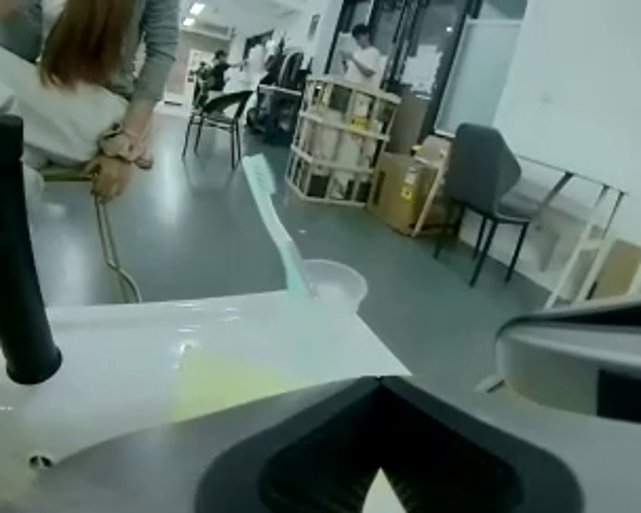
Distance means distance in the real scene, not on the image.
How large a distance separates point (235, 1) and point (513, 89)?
515.9cm

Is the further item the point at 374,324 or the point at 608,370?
the point at 374,324

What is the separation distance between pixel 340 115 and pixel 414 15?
7.034 feet

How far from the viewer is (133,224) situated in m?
1.50

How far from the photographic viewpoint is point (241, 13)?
482.4 cm

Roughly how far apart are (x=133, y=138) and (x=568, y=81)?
7.833ft

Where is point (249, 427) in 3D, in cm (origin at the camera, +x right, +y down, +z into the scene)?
(-1.9, 4.3, 7.8)

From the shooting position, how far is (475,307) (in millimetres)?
1435

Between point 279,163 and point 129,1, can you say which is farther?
point 279,163

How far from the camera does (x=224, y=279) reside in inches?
50.29

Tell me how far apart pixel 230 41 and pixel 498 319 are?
6.18 metres

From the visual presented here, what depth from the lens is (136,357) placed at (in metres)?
0.25

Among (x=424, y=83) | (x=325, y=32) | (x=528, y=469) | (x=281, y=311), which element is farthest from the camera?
(x=325, y=32)

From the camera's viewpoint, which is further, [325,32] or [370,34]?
[325,32]

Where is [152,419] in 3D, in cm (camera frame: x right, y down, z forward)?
(-12.0, 11.5, 20.9)

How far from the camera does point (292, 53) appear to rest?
445.8 centimetres

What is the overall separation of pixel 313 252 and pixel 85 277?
1002 mm

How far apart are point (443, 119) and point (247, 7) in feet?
14.57

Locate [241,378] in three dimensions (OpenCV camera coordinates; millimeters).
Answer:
(-65, 99, 255)

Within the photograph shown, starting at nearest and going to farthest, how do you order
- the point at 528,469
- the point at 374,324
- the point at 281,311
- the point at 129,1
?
1. the point at 528,469
2. the point at 281,311
3. the point at 129,1
4. the point at 374,324

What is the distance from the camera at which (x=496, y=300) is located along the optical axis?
1.51 meters

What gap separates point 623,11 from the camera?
107.5 centimetres

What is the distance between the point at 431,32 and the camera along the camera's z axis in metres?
2.77
